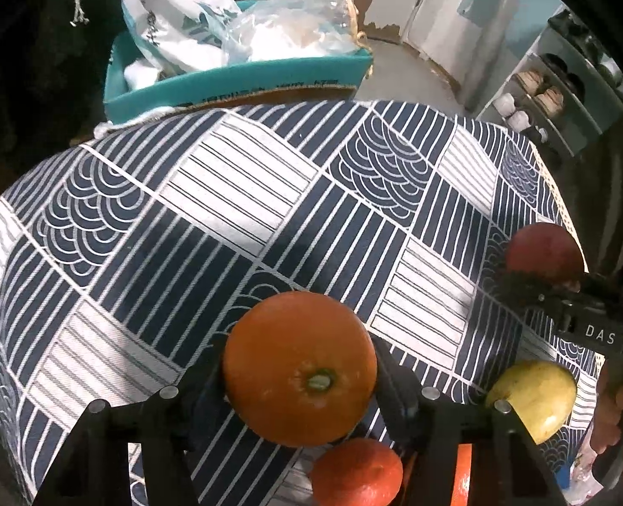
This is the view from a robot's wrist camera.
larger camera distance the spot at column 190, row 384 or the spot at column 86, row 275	spot at column 86, row 275
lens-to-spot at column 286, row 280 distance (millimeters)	145
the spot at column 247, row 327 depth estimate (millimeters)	88
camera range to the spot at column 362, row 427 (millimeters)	123
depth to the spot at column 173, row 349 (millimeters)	114
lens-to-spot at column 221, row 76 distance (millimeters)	228
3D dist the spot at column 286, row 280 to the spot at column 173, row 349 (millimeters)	73
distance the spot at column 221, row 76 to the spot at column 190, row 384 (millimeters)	291
